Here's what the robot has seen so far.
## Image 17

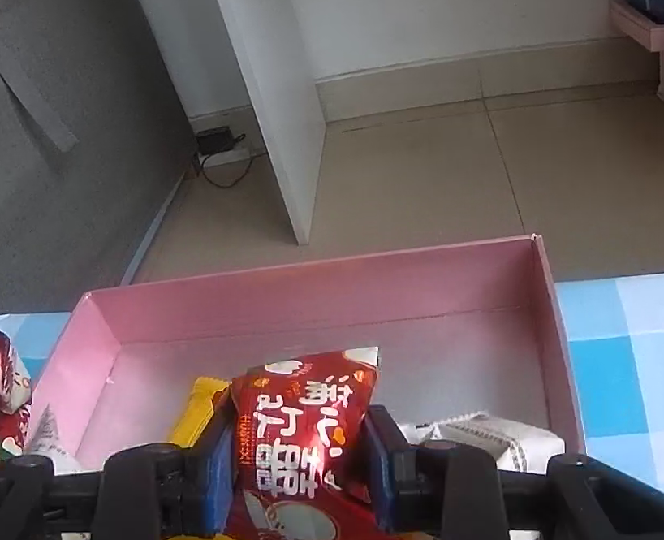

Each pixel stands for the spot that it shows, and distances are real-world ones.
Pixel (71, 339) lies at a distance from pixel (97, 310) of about 27 millimeters.
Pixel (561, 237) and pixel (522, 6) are 511 millimeters apart.
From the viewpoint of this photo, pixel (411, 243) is 870 millimeters away.
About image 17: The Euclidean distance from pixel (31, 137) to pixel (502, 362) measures 629 millimeters.
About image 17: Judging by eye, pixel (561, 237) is 808 millimeters from the camera.
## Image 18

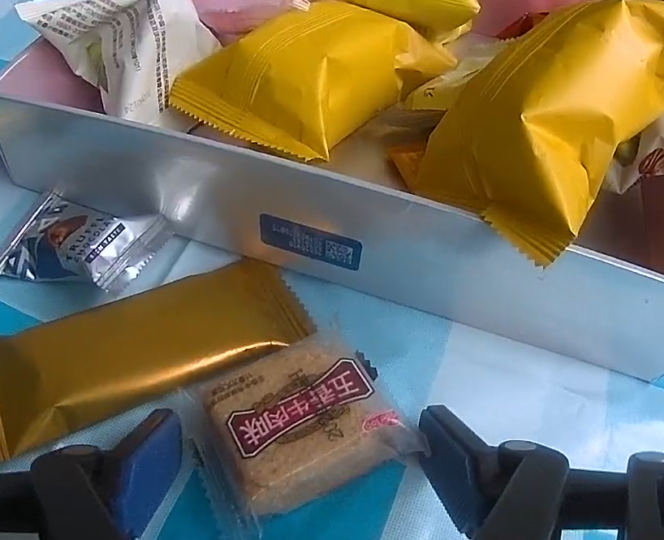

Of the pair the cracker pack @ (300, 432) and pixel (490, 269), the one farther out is pixel (490, 269).
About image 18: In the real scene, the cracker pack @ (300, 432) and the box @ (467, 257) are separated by 66 millimeters, point to point.
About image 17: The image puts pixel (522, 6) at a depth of 1038 millimeters.
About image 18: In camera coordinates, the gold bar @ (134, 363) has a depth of 159 millimeters.
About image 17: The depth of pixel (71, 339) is 307 millimeters.
